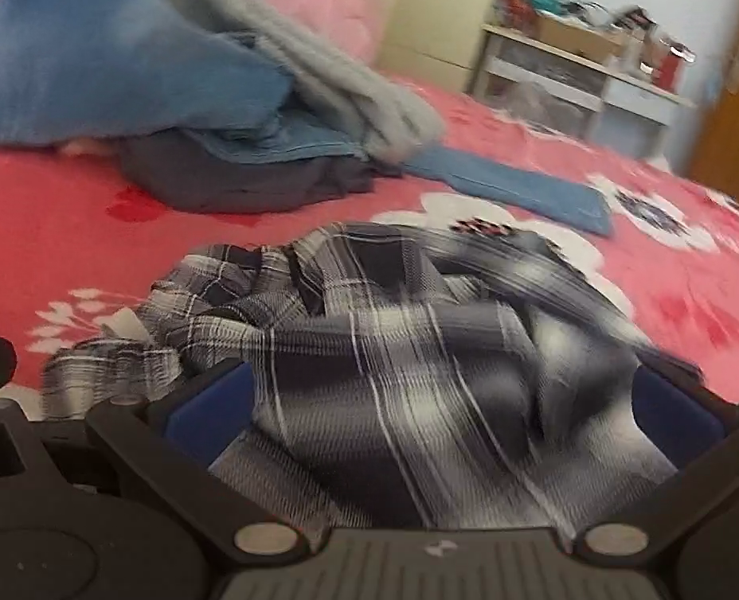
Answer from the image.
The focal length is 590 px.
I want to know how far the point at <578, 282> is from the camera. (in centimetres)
29.4 centimetres
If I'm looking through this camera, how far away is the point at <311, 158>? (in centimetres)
52.7 centimetres
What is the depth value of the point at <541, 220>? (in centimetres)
61.7 centimetres
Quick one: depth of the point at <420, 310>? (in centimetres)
22.6 centimetres
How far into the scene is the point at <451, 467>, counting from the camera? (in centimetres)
16.0 centimetres
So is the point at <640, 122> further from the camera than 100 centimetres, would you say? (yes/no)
yes
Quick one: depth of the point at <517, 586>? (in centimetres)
5.4 centimetres
